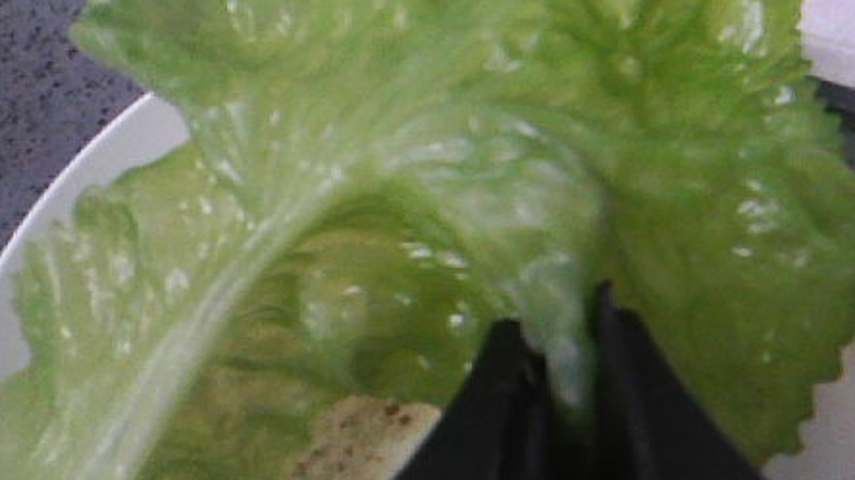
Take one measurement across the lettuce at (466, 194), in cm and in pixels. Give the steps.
Physical size ≈ 12.6 cm
Endpoints: (18, 292), (829, 116)
Size in the image = sqrt((829 - 18)^2 + (292 - 116)^2) = 830 px
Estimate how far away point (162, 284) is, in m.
0.14
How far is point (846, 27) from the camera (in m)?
0.21
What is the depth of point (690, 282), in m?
0.13
